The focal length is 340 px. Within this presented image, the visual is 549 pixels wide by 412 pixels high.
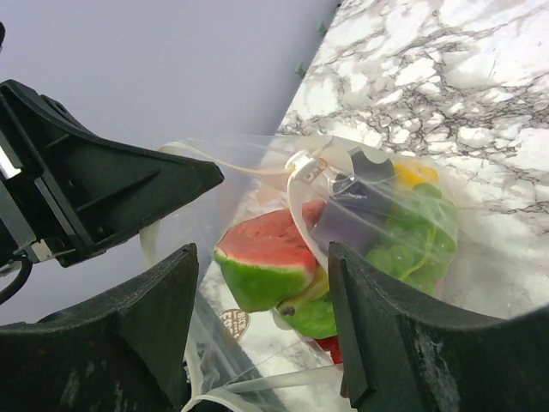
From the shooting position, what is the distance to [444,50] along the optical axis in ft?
1.384

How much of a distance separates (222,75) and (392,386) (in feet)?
2.141

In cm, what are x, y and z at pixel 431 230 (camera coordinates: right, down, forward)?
(12.5, 1.8, 27.1)

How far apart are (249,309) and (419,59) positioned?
417mm

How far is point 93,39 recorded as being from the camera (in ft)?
1.710

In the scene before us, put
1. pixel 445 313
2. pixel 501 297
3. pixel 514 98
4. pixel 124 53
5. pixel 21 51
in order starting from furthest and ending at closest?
pixel 124 53, pixel 21 51, pixel 514 98, pixel 501 297, pixel 445 313

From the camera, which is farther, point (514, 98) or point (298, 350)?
point (298, 350)

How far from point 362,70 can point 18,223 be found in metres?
0.507

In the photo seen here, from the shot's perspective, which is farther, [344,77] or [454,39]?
[344,77]

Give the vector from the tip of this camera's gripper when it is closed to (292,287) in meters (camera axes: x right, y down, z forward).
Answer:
(0.015, 0.026, 0.044)

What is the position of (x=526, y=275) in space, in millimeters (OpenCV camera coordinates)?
(202, 55, 269)

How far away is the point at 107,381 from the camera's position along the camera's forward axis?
6.9cm

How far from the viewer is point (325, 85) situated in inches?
23.46

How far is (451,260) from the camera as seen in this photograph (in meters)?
0.317

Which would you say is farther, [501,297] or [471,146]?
[471,146]

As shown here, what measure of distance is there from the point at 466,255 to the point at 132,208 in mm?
287

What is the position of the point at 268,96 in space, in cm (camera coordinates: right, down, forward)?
(-1.7, -23.2, 69.8)

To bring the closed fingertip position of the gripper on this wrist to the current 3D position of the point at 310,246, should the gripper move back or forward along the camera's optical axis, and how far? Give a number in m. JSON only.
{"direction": "forward", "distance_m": 0.047}

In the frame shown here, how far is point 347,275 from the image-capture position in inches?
4.32

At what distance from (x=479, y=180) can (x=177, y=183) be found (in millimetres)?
287

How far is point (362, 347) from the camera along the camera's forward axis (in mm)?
92

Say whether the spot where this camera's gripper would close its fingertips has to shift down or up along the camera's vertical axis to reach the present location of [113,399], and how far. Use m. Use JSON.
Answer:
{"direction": "down", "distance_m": 0.022}

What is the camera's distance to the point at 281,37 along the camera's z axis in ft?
2.237

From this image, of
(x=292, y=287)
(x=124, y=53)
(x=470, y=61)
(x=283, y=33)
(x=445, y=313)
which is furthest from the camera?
(x=283, y=33)

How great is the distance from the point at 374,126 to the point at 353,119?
0.048 meters

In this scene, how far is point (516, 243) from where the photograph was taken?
0.282 metres

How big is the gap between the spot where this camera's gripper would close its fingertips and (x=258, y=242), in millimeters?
62
